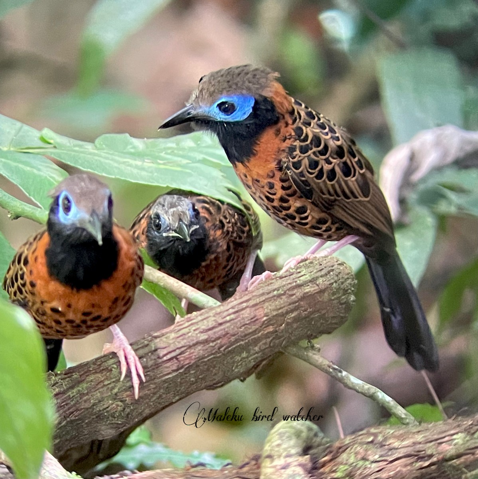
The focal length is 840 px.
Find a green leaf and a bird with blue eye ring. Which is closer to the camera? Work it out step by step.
Green leaf: at (152, 161), depth ≈ 35.6 cm
Bird with blue eye ring: at (310, 187), depth ≈ 40.4 cm
Compare the depths: 35.6 < 40.4
Answer: green leaf
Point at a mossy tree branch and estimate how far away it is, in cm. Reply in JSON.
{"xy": [196, 357], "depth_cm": 36.4}
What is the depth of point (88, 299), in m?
0.343
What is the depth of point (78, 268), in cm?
33.7
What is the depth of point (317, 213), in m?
0.414
